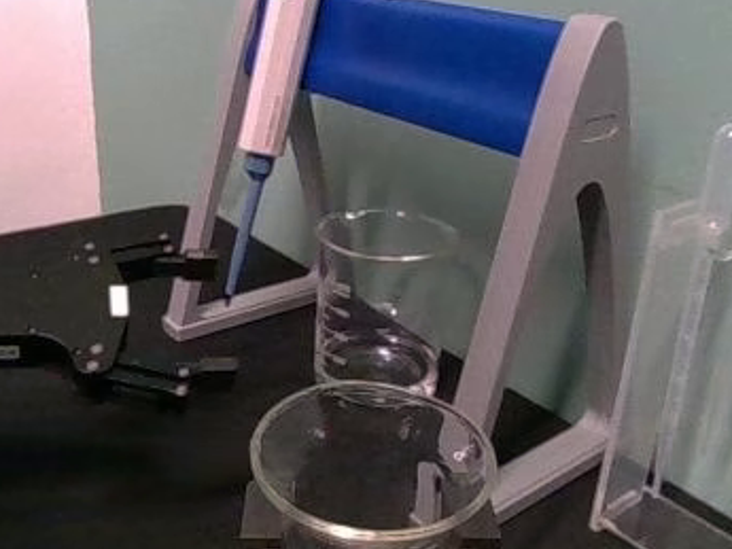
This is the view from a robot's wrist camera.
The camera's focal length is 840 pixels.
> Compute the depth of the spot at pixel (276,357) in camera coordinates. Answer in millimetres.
621 millimetres
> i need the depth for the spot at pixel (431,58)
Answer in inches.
17.9 inches
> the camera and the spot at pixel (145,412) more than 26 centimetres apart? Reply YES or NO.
YES
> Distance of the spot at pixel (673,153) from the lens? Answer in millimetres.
467 millimetres
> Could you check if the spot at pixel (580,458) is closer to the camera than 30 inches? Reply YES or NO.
YES
